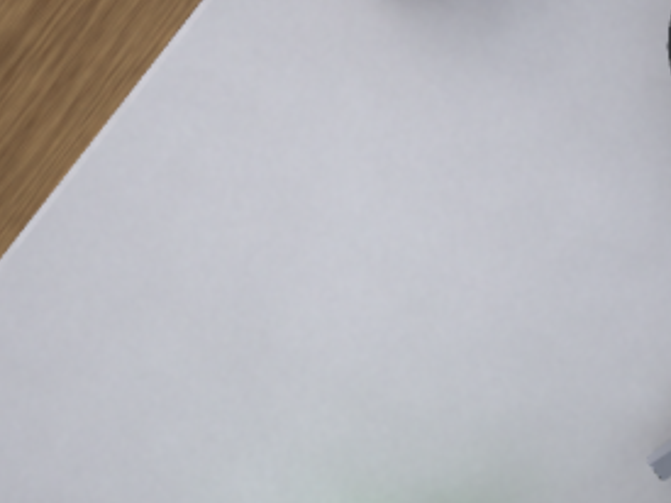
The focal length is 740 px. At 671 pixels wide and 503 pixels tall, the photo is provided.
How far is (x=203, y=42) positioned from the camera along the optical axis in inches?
6.91

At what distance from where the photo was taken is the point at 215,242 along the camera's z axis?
0.608 ft

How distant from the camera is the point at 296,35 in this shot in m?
0.17

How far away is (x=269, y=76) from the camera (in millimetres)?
175

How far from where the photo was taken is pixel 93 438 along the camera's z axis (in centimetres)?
20.1

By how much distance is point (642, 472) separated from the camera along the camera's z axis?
18.4 centimetres

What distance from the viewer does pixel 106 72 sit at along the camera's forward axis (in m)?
1.08

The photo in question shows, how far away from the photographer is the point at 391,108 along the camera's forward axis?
0.17 meters

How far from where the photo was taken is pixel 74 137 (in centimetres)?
111.1
